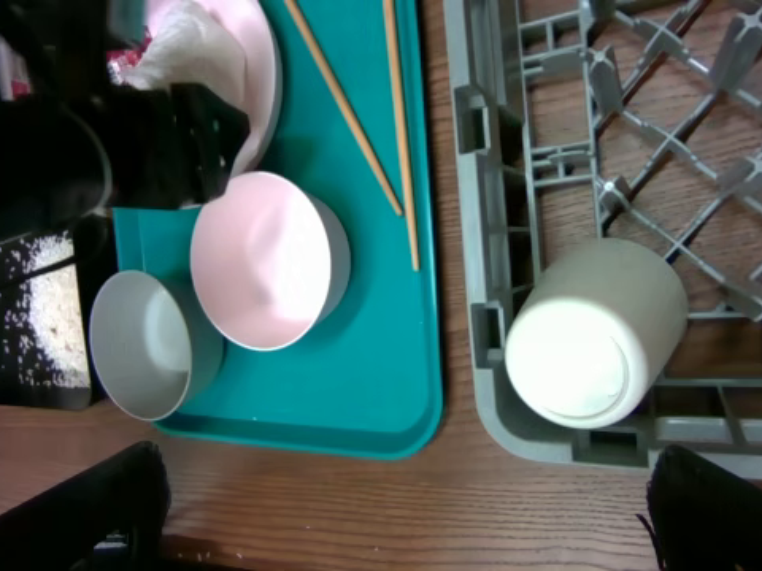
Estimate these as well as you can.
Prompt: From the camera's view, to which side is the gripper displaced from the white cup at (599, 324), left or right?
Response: Left

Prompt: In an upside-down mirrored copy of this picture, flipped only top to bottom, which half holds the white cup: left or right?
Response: Right

